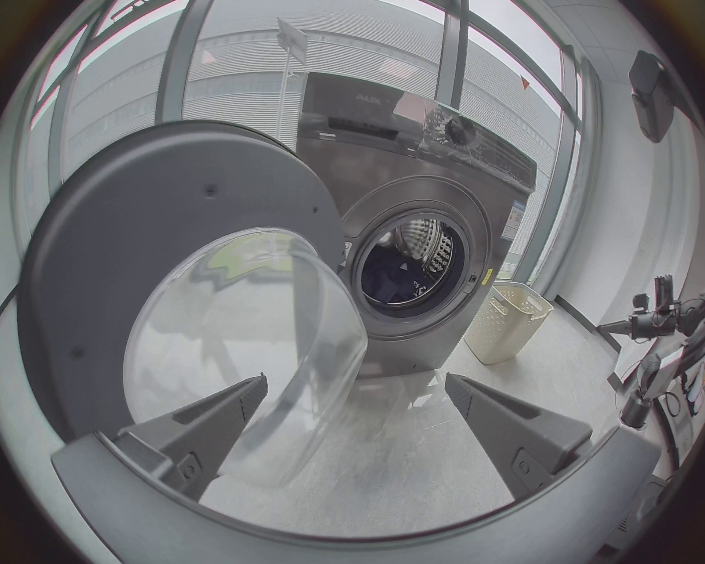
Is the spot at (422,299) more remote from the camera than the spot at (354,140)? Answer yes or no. yes
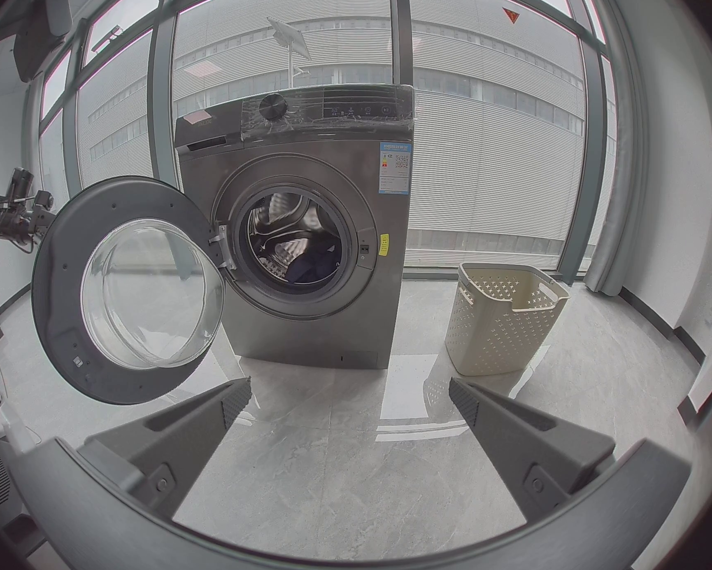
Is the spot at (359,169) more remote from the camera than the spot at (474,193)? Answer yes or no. no
